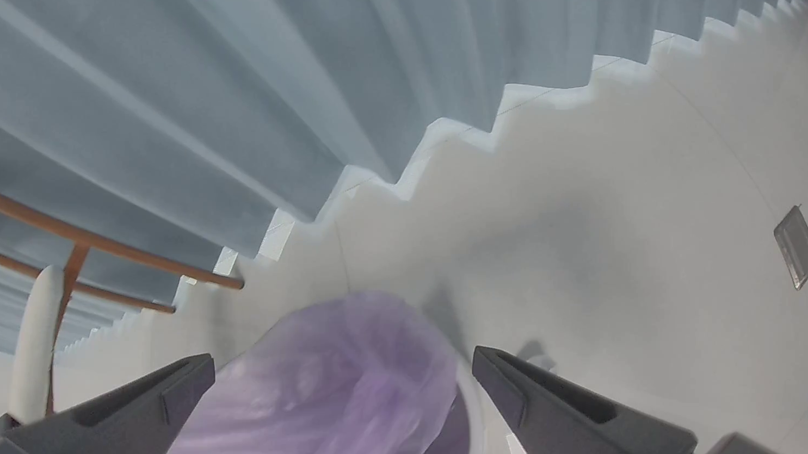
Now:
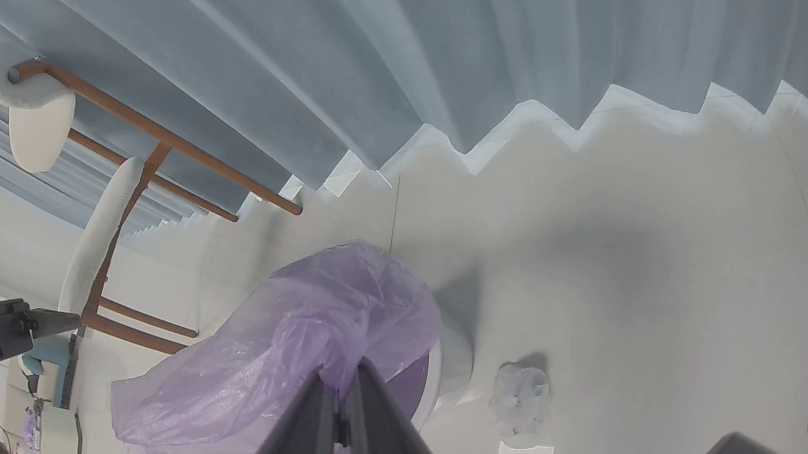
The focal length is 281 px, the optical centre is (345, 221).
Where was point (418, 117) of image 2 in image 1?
[339, 160]
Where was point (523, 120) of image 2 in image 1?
[437, 139]
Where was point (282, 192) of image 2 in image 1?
[216, 269]
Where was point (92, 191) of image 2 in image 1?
[13, 312]
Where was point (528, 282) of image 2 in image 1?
[494, 281]
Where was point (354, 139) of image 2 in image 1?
[284, 197]
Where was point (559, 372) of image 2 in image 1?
[556, 349]
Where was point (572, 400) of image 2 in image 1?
[578, 368]
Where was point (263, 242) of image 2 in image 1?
[210, 327]
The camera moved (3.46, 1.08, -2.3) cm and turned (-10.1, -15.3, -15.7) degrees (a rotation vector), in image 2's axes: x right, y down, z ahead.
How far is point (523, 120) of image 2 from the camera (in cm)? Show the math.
In image 1: (437, 139)
Lens distortion: too large to triangulate
Depth by eye ≈ 47.3 cm
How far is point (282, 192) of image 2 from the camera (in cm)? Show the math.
In image 1: (216, 269)
Lens distortion: too large to triangulate
Depth by eye ≈ 83.6 cm
